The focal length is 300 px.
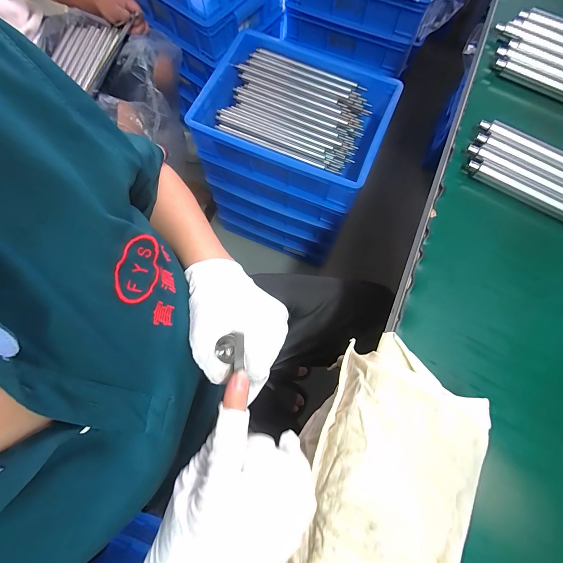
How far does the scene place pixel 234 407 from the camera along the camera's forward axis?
19.0 cm

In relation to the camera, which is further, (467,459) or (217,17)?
(217,17)

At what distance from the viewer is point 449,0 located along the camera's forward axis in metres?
1.03

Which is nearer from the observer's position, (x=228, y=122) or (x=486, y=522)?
(x=486, y=522)

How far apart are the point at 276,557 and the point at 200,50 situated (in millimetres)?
1011

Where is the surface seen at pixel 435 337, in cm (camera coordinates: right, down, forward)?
(15.1, 5.5, 29.6)

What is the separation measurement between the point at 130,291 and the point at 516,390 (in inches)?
13.59

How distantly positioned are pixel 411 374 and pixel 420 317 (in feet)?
0.19

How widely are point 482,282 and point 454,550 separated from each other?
0.24 metres

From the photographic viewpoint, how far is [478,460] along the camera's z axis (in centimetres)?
25.1

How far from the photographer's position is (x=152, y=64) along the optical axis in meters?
0.72

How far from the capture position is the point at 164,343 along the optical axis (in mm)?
219

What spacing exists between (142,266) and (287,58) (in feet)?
2.37

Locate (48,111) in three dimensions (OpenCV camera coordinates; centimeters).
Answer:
(-12.8, -9.3, 16.5)

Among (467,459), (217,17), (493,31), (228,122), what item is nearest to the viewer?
(467,459)

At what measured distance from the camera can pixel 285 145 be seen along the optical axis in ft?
2.13

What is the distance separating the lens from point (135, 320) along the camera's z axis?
204 millimetres

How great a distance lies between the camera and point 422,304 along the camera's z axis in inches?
11.91

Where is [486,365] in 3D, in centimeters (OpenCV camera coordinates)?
(19.8, 8.2, 29.0)

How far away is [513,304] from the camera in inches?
12.28

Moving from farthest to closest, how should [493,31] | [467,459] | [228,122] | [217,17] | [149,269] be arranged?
[217,17], [228,122], [493,31], [467,459], [149,269]

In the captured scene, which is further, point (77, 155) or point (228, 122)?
point (228, 122)

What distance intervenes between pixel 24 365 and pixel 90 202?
0.09 meters
